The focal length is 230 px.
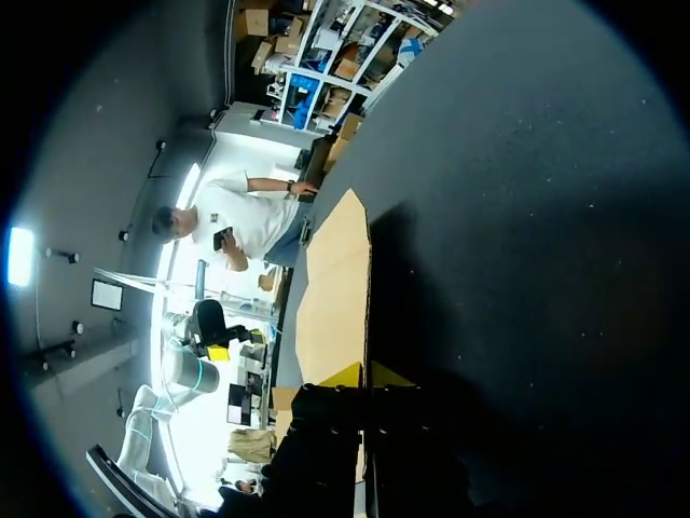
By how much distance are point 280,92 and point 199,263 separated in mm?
2420

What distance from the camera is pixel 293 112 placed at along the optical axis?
2678 millimetres

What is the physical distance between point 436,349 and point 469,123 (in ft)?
0.410

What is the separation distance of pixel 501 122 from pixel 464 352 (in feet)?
0.358

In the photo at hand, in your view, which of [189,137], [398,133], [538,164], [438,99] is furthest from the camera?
[189,137]

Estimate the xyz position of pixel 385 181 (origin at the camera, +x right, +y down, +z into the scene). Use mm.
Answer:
(22, -87, 195)

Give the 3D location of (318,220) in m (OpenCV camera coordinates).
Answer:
(-0.100, -0.129, 0.509)

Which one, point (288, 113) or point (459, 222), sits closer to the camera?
point (459, 222)

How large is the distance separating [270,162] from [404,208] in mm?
3623

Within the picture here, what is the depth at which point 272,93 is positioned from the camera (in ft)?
6.977

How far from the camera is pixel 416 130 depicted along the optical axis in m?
0.159

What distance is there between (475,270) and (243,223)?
118.6 centimetres

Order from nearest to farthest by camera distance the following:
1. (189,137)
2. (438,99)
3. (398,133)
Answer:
(438,99)
(398,133)
(189,137)

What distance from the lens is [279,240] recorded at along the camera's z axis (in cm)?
116.5

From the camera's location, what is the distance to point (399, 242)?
149 mm

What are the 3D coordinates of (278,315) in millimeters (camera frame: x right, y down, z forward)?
(-529, 250, 1369)

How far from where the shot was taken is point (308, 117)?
2559 mm

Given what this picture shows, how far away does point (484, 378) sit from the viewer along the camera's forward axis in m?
0.067

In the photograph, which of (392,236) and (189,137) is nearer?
(392,236)

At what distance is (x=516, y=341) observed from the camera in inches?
2.37

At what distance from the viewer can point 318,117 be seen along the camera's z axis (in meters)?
2.639

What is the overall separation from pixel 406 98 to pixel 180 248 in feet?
11.394

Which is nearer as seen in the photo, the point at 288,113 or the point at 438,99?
the point at 438,99
